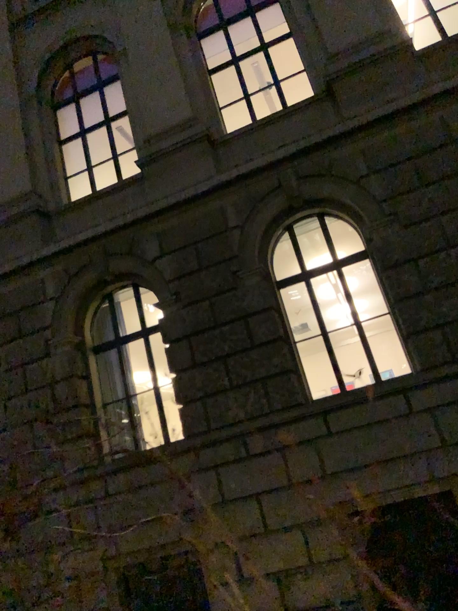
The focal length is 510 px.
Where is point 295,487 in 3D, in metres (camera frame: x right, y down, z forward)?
(0.15, 0.42, 1.16)

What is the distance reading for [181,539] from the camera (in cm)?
144

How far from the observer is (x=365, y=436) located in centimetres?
116

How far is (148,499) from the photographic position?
143 cm

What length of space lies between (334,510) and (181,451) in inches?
19.0

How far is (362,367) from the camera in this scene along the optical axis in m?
1.46

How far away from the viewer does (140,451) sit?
135cm

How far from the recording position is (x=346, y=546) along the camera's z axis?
0.96 meters

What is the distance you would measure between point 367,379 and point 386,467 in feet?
1.96

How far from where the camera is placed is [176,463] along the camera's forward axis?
52.4 inches

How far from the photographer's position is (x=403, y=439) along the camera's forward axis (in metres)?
1.27

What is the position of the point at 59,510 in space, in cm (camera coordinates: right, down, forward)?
(-46, 58, 140)

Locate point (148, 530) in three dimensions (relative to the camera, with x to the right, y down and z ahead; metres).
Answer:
(-0.23, 0.67, 1.48)

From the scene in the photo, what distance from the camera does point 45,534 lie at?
139 centimetres
